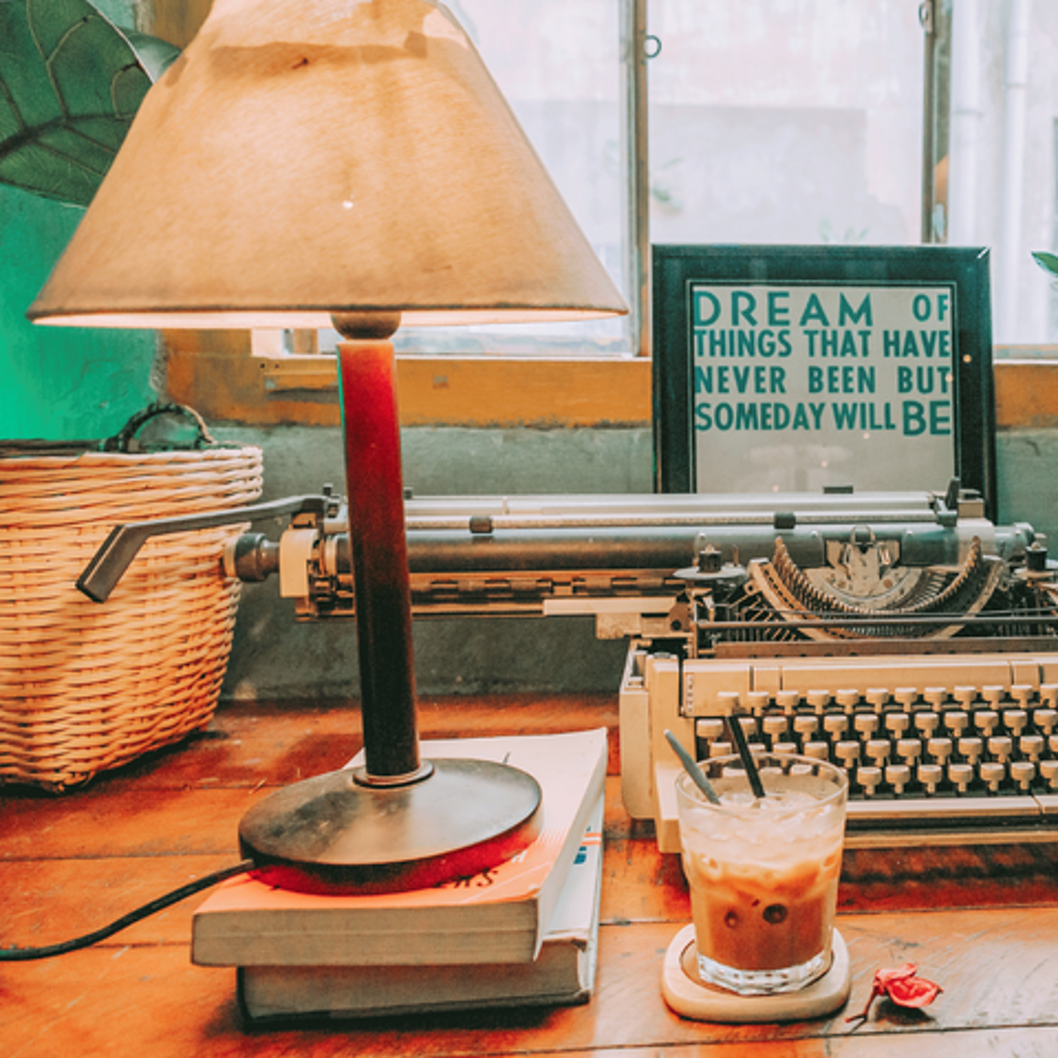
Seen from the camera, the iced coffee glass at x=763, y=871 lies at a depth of 61.5 cm.
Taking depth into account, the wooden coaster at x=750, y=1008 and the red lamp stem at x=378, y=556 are 27.6 cm apart.
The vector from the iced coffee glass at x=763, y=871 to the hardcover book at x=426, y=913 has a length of 15.6 cm.
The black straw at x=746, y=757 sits 65.6 cm from the camera.
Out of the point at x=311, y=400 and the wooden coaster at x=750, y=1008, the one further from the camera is the point at x=311, y=400.
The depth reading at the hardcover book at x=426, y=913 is 60.6 cm.
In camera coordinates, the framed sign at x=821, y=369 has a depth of 116.4 cm.
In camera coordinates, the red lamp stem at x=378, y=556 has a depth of 66.1 cm.
